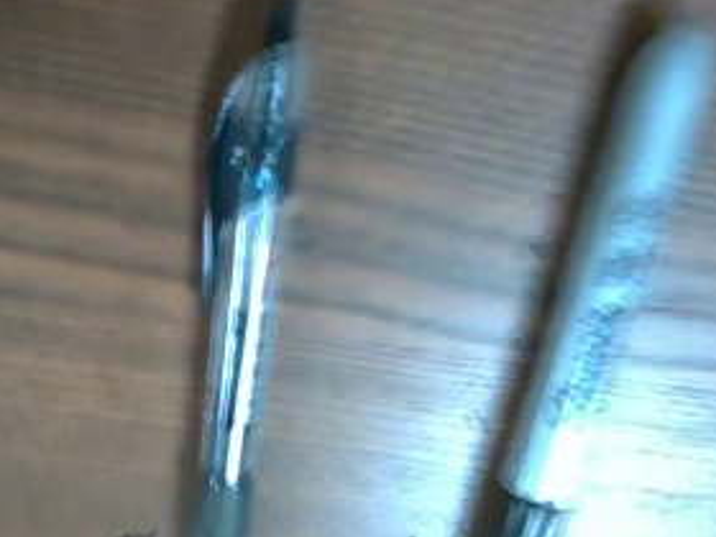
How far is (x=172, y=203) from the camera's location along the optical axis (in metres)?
0.143

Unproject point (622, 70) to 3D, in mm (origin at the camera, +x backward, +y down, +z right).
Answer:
(-144, -33, 44)

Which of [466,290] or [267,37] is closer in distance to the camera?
[267,37]

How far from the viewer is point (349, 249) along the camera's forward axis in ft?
0.493

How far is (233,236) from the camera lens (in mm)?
142

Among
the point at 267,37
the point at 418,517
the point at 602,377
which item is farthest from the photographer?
the point at 418,517

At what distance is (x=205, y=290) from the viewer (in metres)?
0.149

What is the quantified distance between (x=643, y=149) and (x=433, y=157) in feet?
0.110

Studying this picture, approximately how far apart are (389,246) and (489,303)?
0.073 ft

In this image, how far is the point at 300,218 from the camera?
0.147m

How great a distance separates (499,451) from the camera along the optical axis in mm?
170

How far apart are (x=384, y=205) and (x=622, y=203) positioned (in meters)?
0.039

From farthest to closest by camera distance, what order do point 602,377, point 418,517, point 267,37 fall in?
point 418,517 > point 602,377 > point 267,37

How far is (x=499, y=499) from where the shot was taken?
174 mm

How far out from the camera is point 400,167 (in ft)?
0.478

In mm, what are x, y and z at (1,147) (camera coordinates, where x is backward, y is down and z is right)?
(-136, -21, -61)

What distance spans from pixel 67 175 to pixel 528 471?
101 millimetres

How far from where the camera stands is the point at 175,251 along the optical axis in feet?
0.481

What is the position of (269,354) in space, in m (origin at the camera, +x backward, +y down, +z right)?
(-0.156, 0.016, -0.017)

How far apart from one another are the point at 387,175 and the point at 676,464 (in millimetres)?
88
